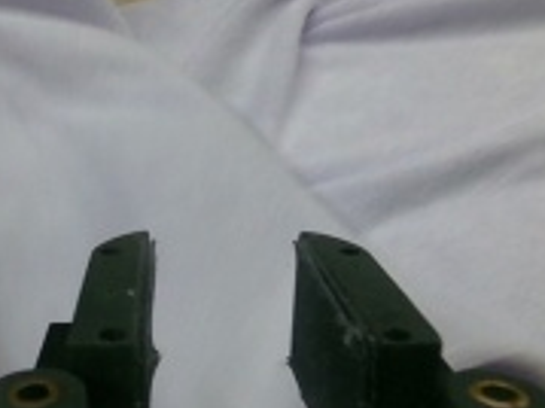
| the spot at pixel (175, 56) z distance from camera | 36.2 cm |
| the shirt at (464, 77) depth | 31.3 cm |
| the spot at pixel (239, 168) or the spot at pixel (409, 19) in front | The spot at pixel (239, 168) |
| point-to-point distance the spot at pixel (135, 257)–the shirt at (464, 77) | 24.6 cm |
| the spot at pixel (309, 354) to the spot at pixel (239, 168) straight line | 17.3 cm |
